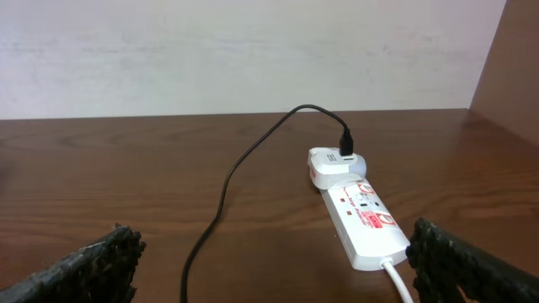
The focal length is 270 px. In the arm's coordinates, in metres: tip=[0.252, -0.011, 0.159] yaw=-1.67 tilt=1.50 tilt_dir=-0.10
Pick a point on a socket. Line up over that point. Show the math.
Socket: at (362, 214)
Going straight down, the gripper lands: below the image
Error right in the image ≈ 0.106 m
Error up in the image ≈ 0.172 m
Image right, in the arm's axes = (cos(yaw), sin(yaw)) = (cos(-1.67), sin(-1.67)) = (-0.099, -0.995)
Image up, in the arm's axes = (-sin(yaw), cos(yaw)) = (0.995, -0.099)
Move = error right × image right + error up × image up = 0.106 × (-0.099, -0.995) + 0.172 × (0.995, -0.099) = (0.161, -0.122) m
Target = tip + move = (0.252, -0.011) + (0.161, -0.122) = (0.413, -0.133) m
Length of the move = √(0.161² + (-0.122)²) = 0.202 m
Lined up to begin with (within 0.02 m)? 0.202 ≥ 0.02, so no
